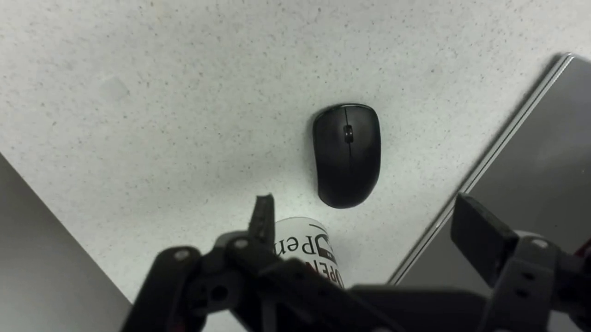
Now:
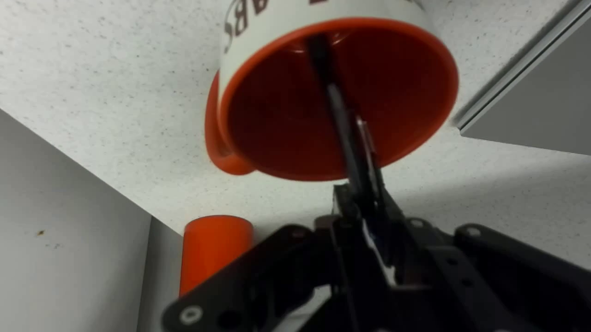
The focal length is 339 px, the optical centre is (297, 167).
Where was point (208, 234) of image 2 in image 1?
out of view
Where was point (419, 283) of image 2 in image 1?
on the gripper
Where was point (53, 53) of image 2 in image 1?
hidden
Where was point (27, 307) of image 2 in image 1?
out of view
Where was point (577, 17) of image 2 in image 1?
[421, 249]
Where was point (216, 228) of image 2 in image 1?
out of view
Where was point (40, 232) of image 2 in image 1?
out of view
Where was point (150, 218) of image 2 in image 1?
out of view
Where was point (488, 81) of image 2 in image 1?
[392, 273]
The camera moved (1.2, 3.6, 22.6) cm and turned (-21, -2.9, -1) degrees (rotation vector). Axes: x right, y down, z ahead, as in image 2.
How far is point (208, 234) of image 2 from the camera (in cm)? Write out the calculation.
Match in image 1: out of view, so can't triangulate
Depth by eye ≈ 37.7 cm
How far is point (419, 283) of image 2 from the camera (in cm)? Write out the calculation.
Match in image 1: it moves with the camera, so can't triangulate
Depth by eye ≈ 10.5 cm
